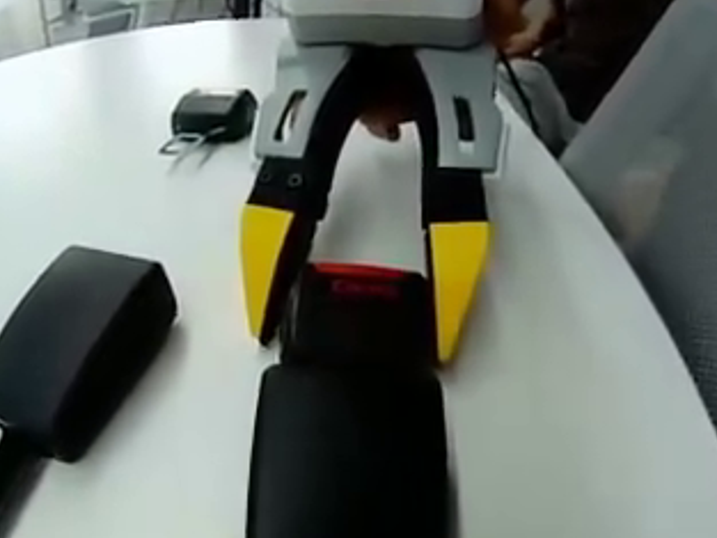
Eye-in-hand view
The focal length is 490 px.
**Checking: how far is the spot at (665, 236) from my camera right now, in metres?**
0.242 m.

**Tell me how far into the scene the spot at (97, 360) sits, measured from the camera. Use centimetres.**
13.3 cm.

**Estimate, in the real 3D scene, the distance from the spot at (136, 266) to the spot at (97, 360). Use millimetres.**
38 mm.

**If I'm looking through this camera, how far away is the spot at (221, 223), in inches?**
9.1 in.

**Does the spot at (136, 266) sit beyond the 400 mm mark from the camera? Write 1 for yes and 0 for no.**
0

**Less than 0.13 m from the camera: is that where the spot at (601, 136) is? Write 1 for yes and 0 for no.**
0

